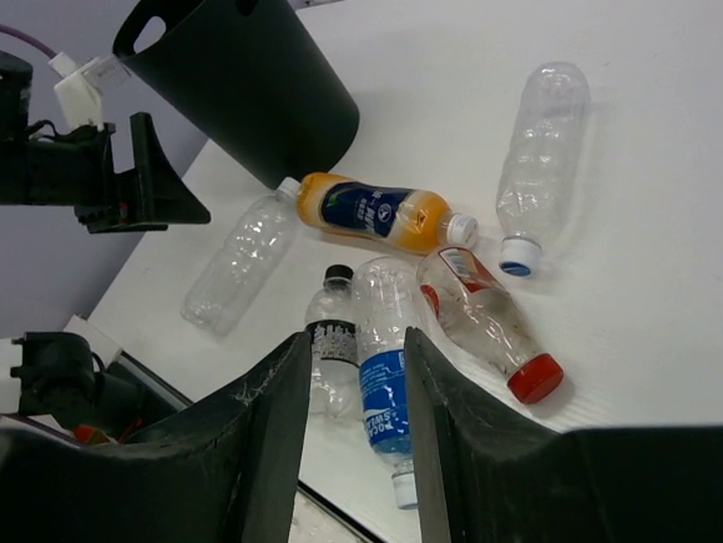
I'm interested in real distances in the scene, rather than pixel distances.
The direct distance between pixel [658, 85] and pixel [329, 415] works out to 42.8 cm.
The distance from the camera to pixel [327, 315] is 45.7 cm.
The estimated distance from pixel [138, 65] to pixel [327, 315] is 32.5 cm.
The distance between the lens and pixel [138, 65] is 51.0 cm.
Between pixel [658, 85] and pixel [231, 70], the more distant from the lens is pixel [231, 70].
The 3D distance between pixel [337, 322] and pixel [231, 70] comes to 29.0 cm.
